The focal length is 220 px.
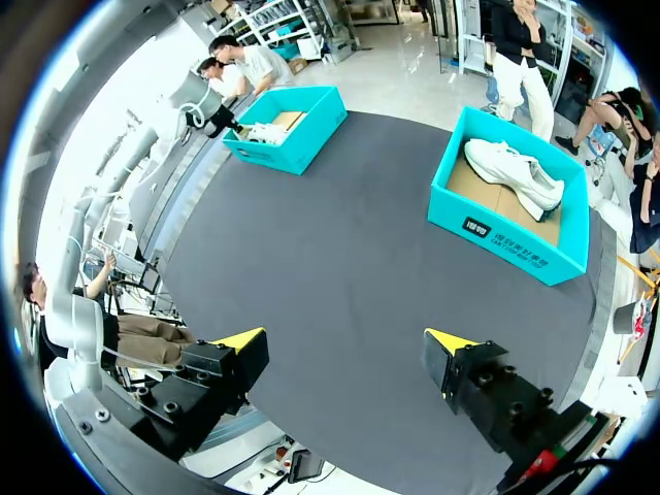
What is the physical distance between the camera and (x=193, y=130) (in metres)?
1.19

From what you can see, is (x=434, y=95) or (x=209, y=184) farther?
(x=434, y=95)

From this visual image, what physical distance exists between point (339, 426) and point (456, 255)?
48.2 cm

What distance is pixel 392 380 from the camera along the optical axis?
399mm

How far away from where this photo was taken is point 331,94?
0.55 metres

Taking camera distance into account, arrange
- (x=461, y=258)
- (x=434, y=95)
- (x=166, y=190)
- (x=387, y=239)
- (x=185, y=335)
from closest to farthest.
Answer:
(x=461, y=258) → (x=387, y=239) → (x=166, y=190) → (x=185, y=335) → (x=434, y=95)

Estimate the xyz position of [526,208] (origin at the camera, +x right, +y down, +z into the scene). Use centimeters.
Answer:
(45.5, -11.3, 39.8)

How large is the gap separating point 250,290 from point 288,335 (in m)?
0.18

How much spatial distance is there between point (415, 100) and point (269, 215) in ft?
6.31

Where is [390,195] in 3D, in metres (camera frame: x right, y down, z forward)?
(0.111, -0.147, 0.525)

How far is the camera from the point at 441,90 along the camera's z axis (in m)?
1.60

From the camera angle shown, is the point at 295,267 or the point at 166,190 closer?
the point at 295,267

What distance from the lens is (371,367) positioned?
0.42m

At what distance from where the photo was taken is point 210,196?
0.76m

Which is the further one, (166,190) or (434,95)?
(434,95)

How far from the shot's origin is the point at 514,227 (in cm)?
29.5

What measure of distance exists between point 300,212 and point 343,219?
132 millimetres

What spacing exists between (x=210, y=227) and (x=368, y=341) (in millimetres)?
682

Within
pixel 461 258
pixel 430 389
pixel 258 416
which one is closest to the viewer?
pixel 430 389

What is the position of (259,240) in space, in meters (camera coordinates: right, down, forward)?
(-0.256, -0.038, 0.603)

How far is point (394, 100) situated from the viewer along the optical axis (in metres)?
1.70

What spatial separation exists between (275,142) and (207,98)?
28.0 cm

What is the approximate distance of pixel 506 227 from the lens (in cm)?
30.9
